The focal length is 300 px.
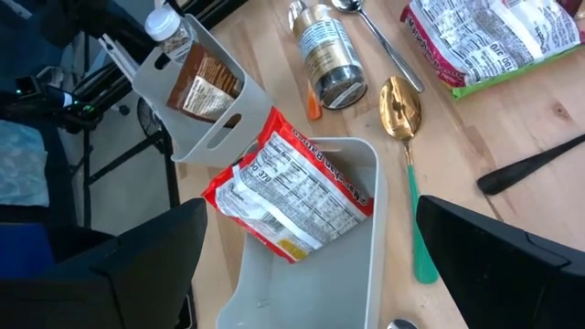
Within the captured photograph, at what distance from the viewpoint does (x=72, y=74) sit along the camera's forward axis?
201.8 cm

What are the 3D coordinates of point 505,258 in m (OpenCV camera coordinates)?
(0.054, 0.024, 0.073)

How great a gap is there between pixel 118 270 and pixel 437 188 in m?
0.286

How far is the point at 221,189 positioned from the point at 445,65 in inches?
9.48

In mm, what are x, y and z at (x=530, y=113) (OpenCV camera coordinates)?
(215, -44, 264)

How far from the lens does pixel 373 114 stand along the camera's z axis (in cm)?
33.4

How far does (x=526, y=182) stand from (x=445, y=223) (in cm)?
22.0

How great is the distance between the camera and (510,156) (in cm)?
26.4

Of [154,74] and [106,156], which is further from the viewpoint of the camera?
[106,156]

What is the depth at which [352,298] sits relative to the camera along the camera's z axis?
0.296 metres

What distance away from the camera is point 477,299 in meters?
0.081

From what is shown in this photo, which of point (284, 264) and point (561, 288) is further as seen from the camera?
point (284, 264)

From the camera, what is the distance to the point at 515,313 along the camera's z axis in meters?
0.072

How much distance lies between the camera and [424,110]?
1.015 feet

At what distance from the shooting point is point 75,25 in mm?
324

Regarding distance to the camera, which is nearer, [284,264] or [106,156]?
[284,264]

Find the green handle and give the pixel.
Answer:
[421, 241]

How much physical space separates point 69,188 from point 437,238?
2.601 metres

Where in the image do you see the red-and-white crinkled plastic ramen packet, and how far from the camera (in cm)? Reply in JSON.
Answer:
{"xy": [288, 197], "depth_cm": 27.3}
